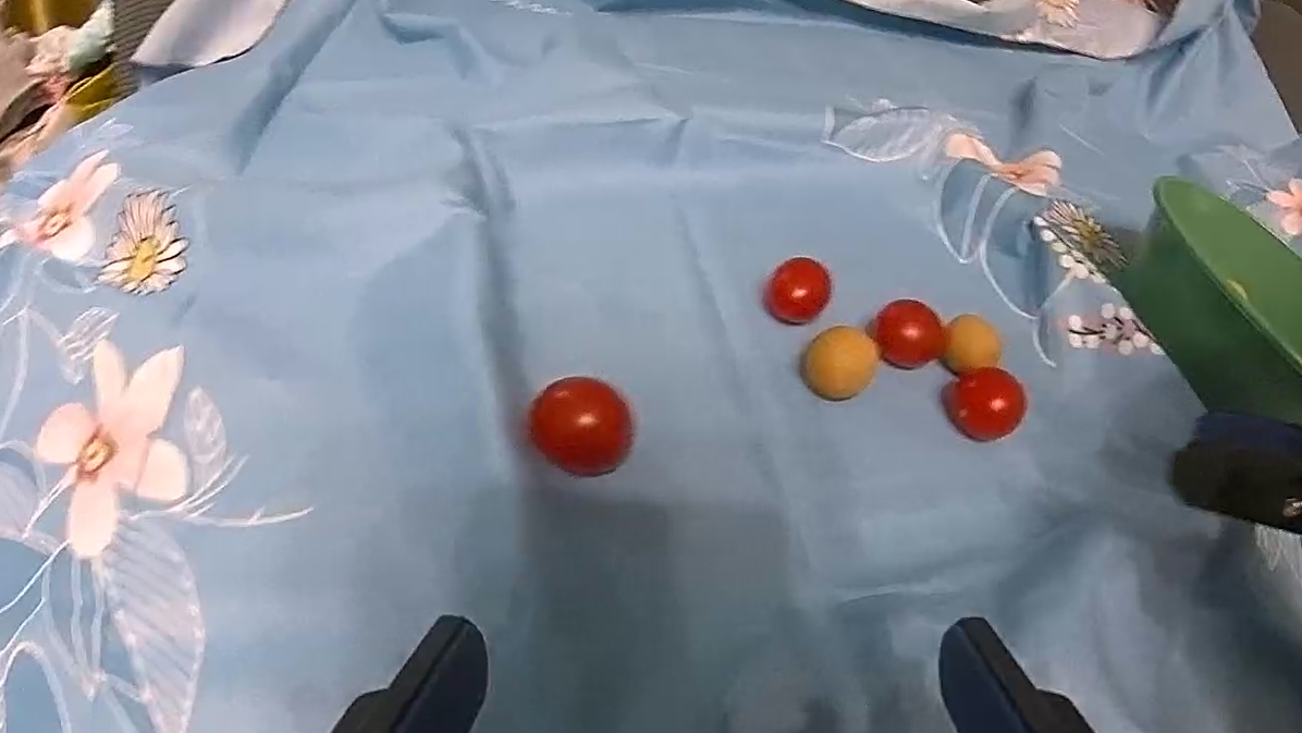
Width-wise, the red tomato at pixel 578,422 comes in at 31 mm.
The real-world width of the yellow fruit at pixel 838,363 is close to 26 mm.
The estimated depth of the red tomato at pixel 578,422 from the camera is 189 mm.
